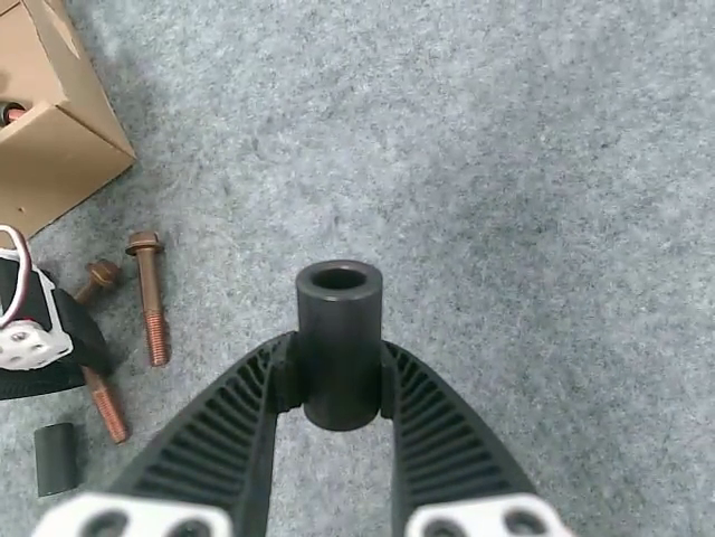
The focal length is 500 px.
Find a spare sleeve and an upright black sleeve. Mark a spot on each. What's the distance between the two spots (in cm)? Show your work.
Spare sleeve: pixel (56, 457), depth ≈ 26.1 cm
Upright black sleeve: pixel (337, 337), depth ≈ 11.5 cm
Gap in the image plane ≈ 17.4 cm
Depth gap = 26.1 - 11.5 = 14.6 cm
Total distance = √(gap in the image plane² + depth gap²) = √(17.4² + 14.6²) = 22.7 cm
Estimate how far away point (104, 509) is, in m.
0.073
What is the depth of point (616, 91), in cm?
26.5
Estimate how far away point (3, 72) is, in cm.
35.7
